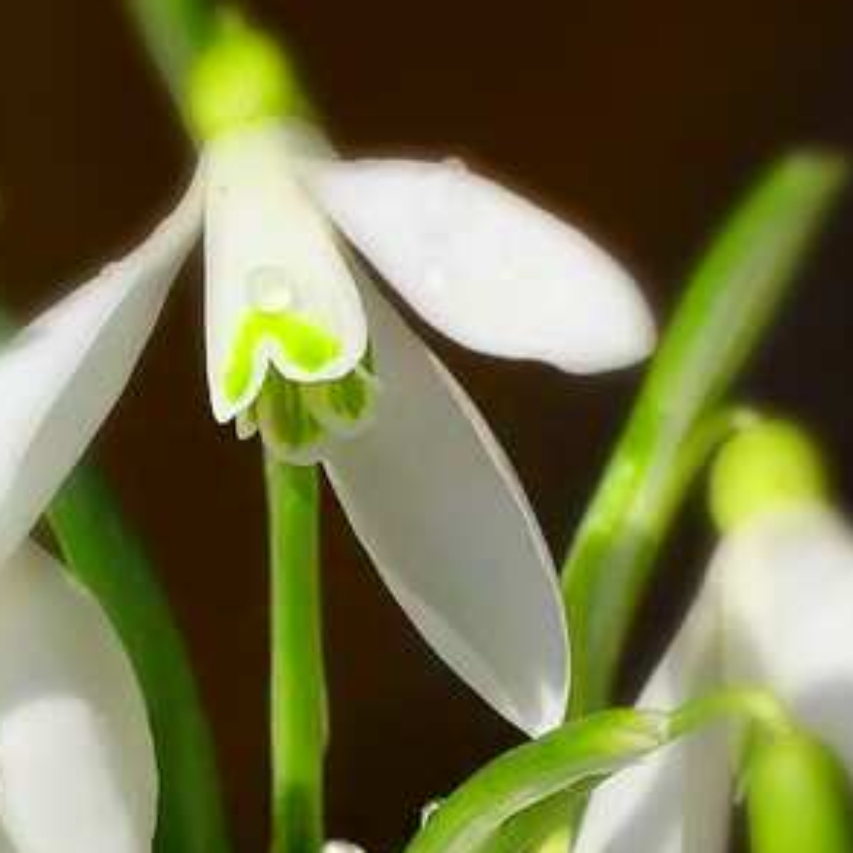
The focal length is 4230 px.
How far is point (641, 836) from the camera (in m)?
0.158
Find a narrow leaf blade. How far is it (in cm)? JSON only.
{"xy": [685, 403], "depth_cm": 16.7}
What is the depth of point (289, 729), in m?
0.163
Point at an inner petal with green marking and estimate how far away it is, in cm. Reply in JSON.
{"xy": [310, 411], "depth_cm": 15.3}
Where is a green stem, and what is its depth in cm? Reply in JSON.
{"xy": [295, 761], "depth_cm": 16.3}
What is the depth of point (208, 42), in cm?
15.6
